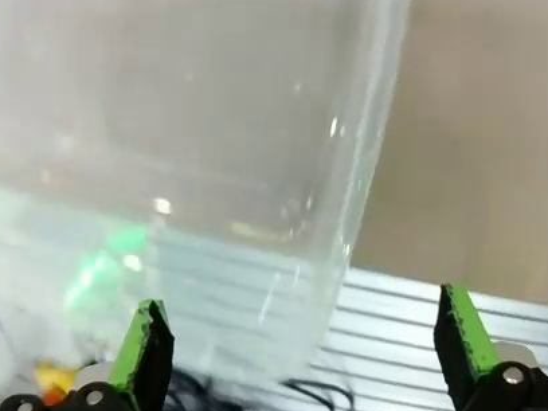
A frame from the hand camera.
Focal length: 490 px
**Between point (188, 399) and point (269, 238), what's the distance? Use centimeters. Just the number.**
36.9

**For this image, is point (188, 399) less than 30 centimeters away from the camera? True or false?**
false

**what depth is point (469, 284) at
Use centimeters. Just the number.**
27.2

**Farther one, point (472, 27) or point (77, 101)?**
point (77, 101)

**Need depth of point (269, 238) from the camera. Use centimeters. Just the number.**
29.5

